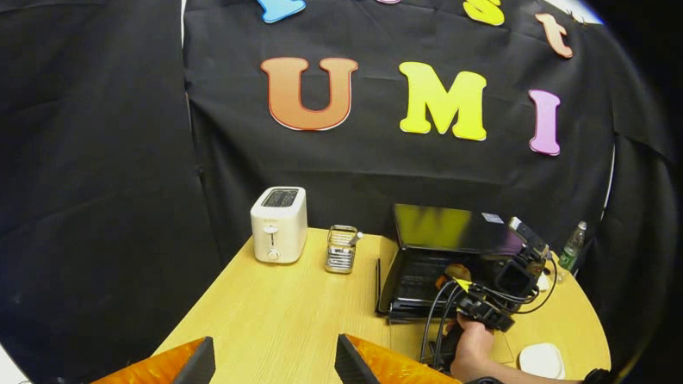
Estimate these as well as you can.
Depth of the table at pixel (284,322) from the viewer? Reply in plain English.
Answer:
Estimated at 46.7 cm.
